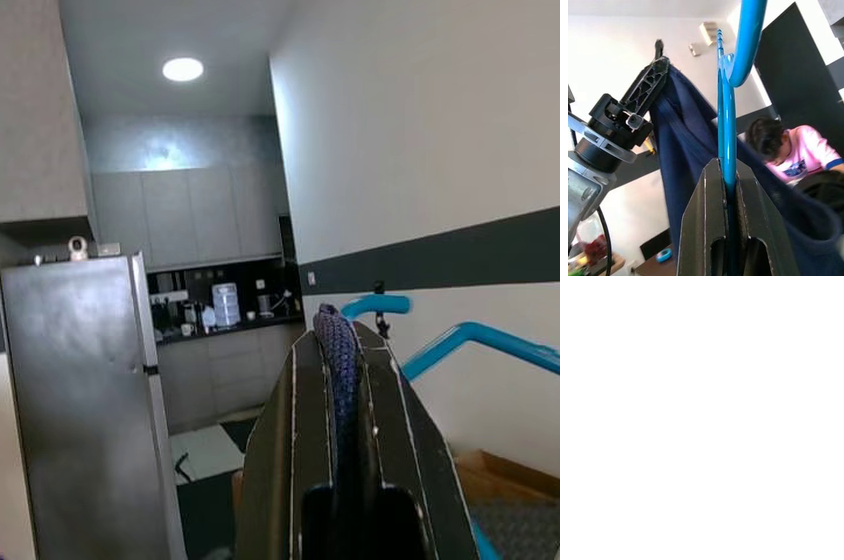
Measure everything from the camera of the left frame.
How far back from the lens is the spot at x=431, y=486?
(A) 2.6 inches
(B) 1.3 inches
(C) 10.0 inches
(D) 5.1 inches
A
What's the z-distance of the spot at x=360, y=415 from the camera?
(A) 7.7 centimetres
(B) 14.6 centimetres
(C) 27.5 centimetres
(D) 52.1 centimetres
A
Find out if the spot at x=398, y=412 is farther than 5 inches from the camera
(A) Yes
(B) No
B
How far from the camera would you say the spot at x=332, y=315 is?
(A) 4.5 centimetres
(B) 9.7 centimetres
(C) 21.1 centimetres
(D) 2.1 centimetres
B
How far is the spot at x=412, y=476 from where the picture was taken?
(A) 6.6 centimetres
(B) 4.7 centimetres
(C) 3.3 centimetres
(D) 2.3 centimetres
A
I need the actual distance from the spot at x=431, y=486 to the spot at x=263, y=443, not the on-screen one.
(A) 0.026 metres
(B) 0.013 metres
A
